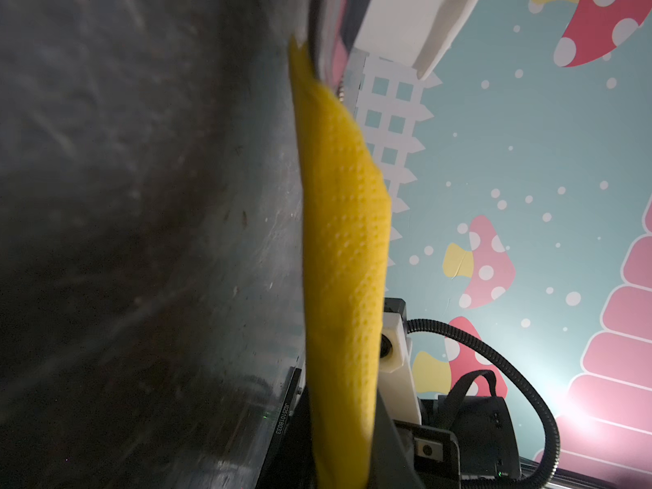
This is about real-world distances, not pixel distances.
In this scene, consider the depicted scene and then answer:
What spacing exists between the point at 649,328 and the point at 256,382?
86.3 cm

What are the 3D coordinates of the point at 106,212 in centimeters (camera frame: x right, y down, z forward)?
(-3.2, -0.5, 4.2)

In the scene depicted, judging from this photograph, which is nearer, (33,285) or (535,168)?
(33,285)

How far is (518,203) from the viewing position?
55.3 centimetres

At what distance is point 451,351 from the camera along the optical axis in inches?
25.25

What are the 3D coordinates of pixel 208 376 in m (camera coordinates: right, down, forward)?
(-0.039, 0.041, 0.095)

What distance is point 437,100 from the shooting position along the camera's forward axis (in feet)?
1.75

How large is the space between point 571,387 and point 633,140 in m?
0.52

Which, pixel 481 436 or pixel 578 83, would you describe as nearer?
pixel 481 436

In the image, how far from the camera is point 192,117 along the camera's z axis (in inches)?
2.19

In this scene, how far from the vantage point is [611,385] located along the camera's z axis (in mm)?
612

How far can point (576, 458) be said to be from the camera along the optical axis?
26.21 inches

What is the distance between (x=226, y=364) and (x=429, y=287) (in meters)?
0.58

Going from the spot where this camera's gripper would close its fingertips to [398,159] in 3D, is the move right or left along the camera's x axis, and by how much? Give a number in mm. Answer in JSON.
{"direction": "right", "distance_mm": 151}

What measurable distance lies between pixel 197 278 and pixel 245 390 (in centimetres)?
10.1

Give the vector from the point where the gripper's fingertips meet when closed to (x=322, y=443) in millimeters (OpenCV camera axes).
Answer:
(-5, -7, -34)

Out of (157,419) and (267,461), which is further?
(267,461)

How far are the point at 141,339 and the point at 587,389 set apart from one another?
914 millimetres

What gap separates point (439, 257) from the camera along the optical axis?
597 mm

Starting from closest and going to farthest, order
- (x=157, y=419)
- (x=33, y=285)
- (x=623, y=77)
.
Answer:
(x=33, y=285)
(x=157, y=419)
(x=623, y=77)

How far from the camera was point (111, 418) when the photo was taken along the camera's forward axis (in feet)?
0.17

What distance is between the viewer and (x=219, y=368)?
0.341 ft

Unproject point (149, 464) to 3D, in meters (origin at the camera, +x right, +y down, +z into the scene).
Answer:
(-0.043, 0.050, 0.070)

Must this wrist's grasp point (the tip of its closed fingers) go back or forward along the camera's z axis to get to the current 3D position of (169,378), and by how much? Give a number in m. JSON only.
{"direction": "back", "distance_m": 0.025}

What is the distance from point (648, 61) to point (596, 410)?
711 mm

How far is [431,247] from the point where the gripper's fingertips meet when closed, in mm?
552

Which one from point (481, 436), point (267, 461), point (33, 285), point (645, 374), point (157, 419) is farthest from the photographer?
point (645, 374)
